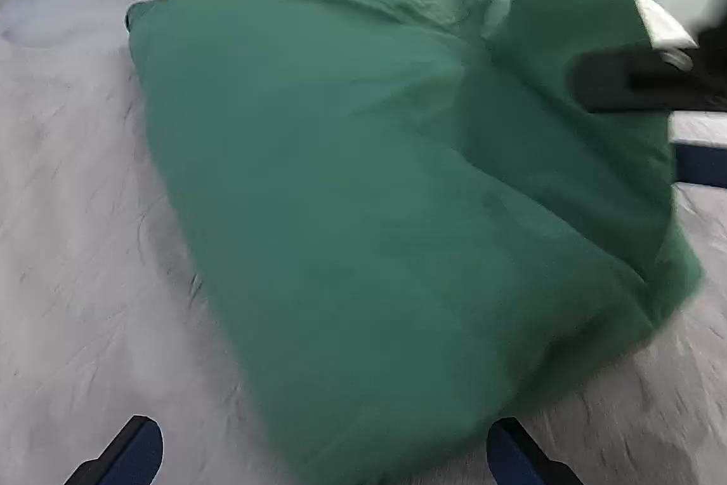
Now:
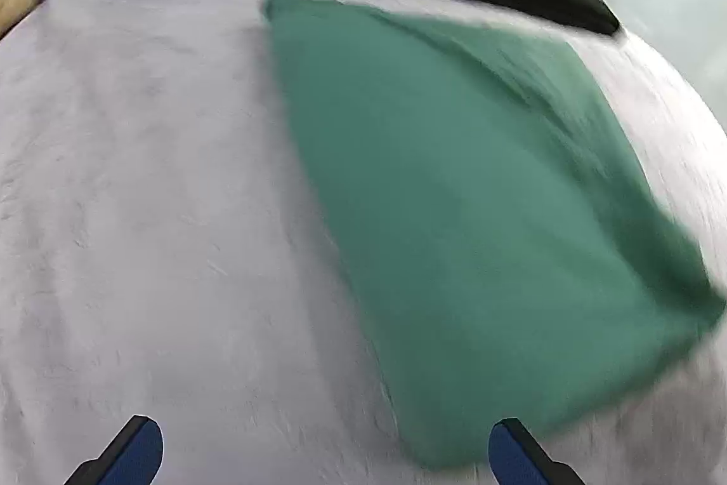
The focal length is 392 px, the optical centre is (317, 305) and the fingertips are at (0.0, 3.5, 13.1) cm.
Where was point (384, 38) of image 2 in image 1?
[238, 6]
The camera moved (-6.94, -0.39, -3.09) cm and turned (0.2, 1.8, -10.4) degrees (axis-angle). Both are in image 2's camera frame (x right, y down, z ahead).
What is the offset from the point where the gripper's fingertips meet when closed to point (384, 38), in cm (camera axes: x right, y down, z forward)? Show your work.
Match in image 1: (238, 6)
Lens distortion: too large to triangulate
Estimated depth: about 22.3 cm
Right of the camera: about 4.6 cm
Down from the camera: about -18.5 cm
From the fingertips = (right, down, depth) - fingertips = (4.6, -18.5, 22.3) - (0.0, 3.5, 13.1) = (4.6, -22.0, 9.2) cm
Between the fingers? no
